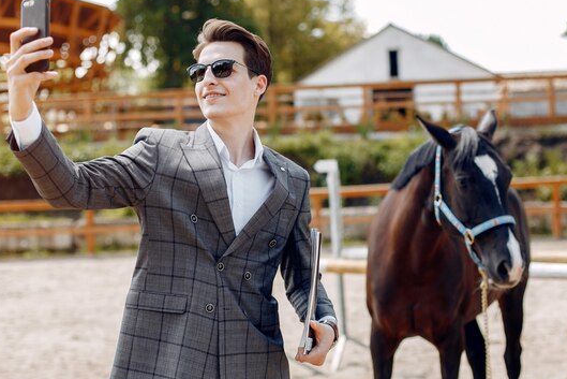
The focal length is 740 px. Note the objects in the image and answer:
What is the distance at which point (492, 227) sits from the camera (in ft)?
9.88

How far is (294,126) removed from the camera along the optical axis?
1699 centimetres

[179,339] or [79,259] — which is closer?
[179,339]

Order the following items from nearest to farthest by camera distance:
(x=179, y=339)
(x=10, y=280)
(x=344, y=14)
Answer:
1. (x=179, y=339)
2. (x=10, y=280)
3. (x=344, y=14)

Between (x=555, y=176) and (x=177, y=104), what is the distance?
8.37 metres

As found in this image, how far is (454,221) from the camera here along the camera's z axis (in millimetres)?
3161

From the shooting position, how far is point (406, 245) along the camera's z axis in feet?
11.4

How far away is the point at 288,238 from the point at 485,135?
175cm

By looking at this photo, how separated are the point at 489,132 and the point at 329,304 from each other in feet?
6.08

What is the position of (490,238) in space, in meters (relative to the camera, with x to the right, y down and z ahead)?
(0.84, 0.20, 3.01)

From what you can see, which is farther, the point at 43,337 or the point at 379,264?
the point at 43,337

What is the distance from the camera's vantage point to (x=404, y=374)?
17.9 ft

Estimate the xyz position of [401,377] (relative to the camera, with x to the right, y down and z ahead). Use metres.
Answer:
(0.85, 1.35, 5.37)

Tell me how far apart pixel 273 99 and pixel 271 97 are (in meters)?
0.10

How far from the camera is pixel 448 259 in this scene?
3.45 metres

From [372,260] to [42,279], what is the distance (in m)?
7.43

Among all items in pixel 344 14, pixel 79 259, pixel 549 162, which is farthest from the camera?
pixel 344 14

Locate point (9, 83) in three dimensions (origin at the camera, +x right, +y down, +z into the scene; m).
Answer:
(-0.56, -0.22, 1.52)

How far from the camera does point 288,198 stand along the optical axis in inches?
76.4

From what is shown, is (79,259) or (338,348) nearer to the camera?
(338,348)

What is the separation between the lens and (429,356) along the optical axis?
5961mm

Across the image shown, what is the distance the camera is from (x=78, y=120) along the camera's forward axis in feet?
56.8

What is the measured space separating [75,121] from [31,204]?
16.1ft
